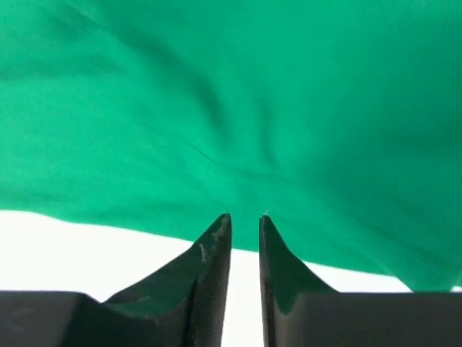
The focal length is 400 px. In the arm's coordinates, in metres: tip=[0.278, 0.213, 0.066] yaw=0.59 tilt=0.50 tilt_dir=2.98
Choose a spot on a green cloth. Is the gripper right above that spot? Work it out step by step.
Green cloth: at (367, 88)
Where the gripper would land: (291, 157)
Error right in the image ≈ 0.031 m
Error up in the image ≈ 0.038 m
Image right, in the arm's axes = (cos(yaw), sin(yaw)) = (cos(0.59), sin(0.59)) = (0.831, 0.556)
Image up, in the arm's axes = (-sin(yaw), cos(yaw)) = (-0.556, 0.831)
Move = error right * image right + error up * image up = 0.031 * (0.831, 0.556) + 0.038 * (-0.556, 0.831) = (0.005, 0.049) m
Goal = tip + move = (0.278, 0.213) + (0.005, 0.049) = (0.283, 0.262) m
Distance to move = sqrt(0.005^2 + 0.049^2) = 0.049 m
Lined up (within 0.02 m)? 0.049 >= 0.02, so no
